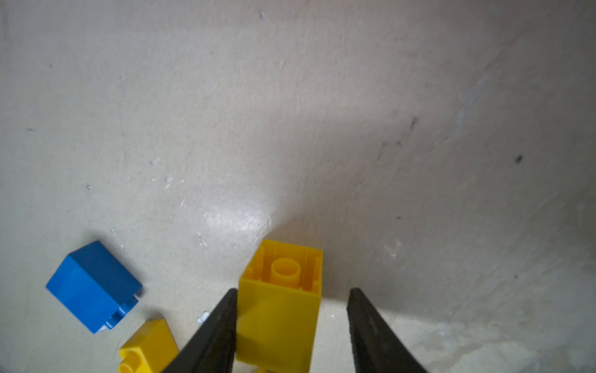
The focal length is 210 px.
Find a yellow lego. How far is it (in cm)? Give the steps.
Location: (280, 283)
Edge pixels: (237, 300), (317, 313)
Size in the image = √((317 - 237)² + (313 - 300)²) = 81 px
Real size ≈ 3.0 cm
Distance = focal length · real size / size in the image = 210 · 3.0 / 81 = 7.8 cm
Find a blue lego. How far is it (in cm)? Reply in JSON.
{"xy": [92, 283], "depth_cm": 11.5}
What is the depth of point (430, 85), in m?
0.084
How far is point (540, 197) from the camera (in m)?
0.087
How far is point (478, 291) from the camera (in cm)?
10.0
